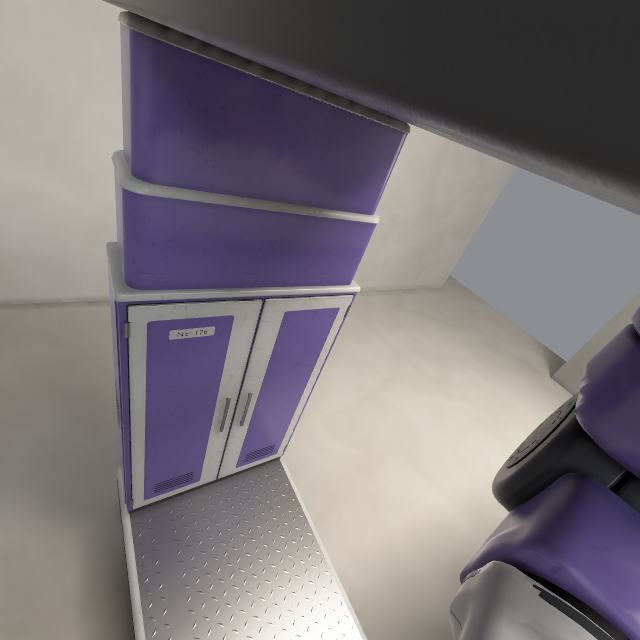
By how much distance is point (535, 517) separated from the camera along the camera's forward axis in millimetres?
167

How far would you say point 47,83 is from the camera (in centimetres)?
119.1

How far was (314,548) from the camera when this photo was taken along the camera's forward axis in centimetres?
99.9

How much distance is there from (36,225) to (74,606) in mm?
1454

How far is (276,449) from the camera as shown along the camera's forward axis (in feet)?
3.62

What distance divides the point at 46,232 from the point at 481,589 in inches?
76.69

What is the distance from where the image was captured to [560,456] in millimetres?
190

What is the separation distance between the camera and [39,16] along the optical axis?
1086 mm

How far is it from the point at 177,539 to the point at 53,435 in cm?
67.5

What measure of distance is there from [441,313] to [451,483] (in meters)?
1.80

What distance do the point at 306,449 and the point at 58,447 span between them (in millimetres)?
944

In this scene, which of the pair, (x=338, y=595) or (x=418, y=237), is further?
(x=418, y=237)

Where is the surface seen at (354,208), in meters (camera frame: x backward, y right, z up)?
(-0.627, 0.067, 0.216)

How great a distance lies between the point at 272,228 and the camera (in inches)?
21.93

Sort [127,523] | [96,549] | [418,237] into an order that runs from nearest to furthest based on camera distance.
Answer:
1. [127,523]
2. [96,549]
3. [418,237]

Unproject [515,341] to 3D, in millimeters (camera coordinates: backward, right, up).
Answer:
(-3107, 1876, -206)

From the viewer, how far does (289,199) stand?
54.6cm

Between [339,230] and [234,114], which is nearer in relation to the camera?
[234,114]

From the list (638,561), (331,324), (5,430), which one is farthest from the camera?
(5,430)

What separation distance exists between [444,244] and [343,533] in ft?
8.68

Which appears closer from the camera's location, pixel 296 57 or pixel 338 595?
pixel 296 57

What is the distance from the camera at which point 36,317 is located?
1581 mm

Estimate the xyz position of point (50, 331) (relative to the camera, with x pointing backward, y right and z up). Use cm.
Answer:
(-154.4, -128.5, -5.5)
